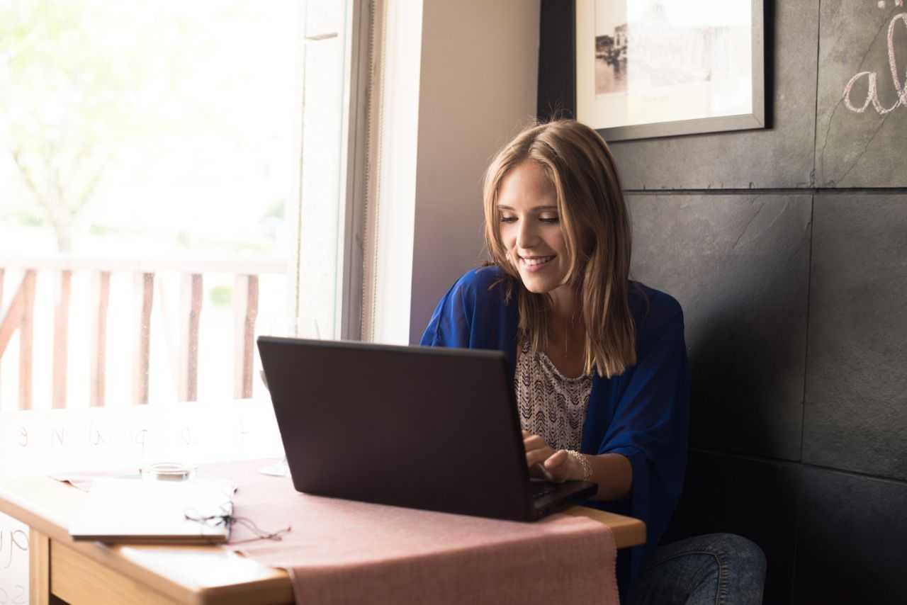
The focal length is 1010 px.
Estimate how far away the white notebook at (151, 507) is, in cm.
118.2
